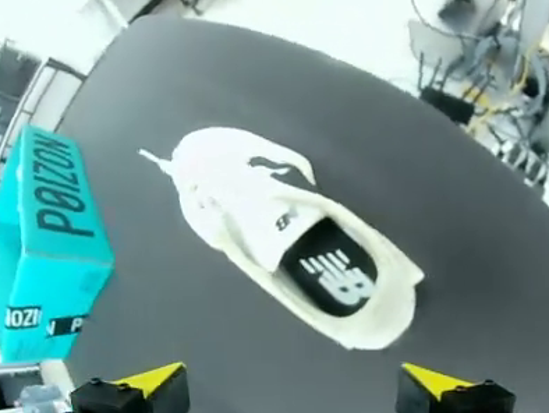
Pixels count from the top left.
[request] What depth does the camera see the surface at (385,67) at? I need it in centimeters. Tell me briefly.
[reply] Depth: 111.0 cm.
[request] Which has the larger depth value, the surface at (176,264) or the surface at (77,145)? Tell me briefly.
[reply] The surface at (77,145) sits farther back.
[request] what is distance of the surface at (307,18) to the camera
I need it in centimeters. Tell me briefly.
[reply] Approximately 139.0 cm.
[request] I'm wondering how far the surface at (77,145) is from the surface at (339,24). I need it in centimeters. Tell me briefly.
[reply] About 131.1 cm apart.
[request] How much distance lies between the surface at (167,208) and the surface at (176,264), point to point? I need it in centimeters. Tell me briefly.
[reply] About 7.6 cm, straight-line.
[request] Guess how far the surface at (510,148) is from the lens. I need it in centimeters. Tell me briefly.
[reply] 68.3 cm from the camera.
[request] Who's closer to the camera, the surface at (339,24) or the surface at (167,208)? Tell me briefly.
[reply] It's the surface at (167,208).
